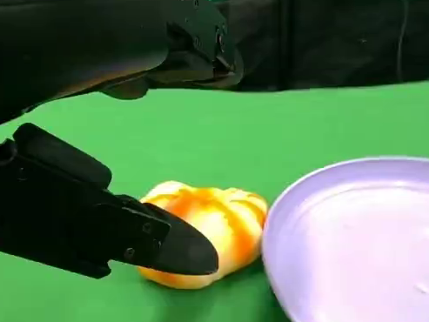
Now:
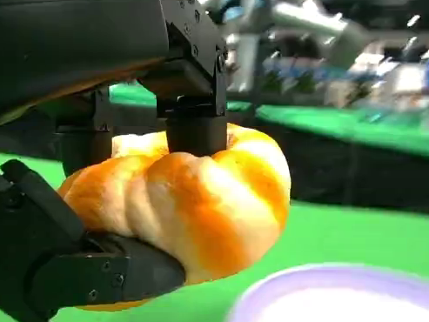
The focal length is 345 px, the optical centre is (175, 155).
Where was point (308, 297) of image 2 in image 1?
[332, 192]
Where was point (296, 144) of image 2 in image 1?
[337, 13]
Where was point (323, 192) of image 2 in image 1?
[371, 59]
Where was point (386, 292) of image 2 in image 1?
[404, 178]
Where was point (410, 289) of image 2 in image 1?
[425, 172]
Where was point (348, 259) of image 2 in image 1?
[378, 145]
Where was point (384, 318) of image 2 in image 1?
[398, 201]
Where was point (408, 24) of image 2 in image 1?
out of view
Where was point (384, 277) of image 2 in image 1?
[402, 165]
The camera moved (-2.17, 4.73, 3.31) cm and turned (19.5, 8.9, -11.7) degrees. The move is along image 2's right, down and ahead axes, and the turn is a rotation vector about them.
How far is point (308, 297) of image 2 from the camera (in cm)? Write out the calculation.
Match in image 1: (332, 192)
Lens distortion: small
Corrected for the turn = (332, 192) rotated by (-19.5, -8.9, 11.7) degrees = (261, 343)
Parallax in x = 261 − 308 = -47 px
Pixels from centre = 261 − 175 = 86 px
Depth = (focal length × move right − pixels from centre × move ahead) ÷ parallax = (345 × (-2.17) − 86 × 3.31) ÷ (-47) = (-748.65 − 284.66) ÷ (-47) = -1033.31 ÷ (-47) = 22.0 cm
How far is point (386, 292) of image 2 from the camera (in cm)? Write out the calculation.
Match in image 1: (404, 178)
Lens distortion: small
Corrected for the turn = (404, 178) rotated by (-19.5, -8.9, 11.7) degrees = (331, 339)
Parallax in x = 331 − 386 = -55 px
Pixels from centre = 331 − 175 = 156 px
Depth = (focal length × move right − pixels from centre × move ahead) ÷ parallax = (345 × (-2.17) − 156 × 3.31) ÷ (-55) = (-748.65 − 516.36) ÷ (-55) = -1265.01 ÷ (-55) = 23.0 cm
